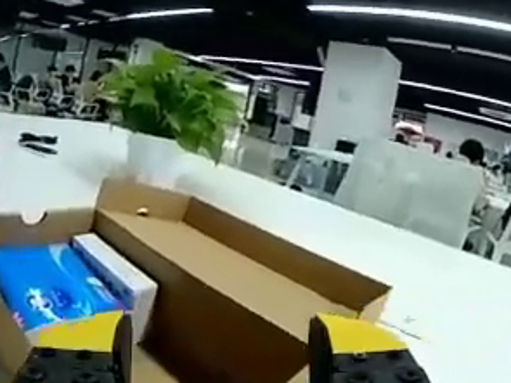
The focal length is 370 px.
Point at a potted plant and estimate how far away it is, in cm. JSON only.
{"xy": [175, 108], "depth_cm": 83.6}
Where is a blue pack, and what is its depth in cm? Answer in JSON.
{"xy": [45, 285], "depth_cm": 27.0}
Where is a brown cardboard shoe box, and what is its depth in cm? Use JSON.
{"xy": [219, 363], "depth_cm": 26.0}
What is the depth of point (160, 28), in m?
5.267
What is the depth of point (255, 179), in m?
1.336
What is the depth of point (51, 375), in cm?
6.9
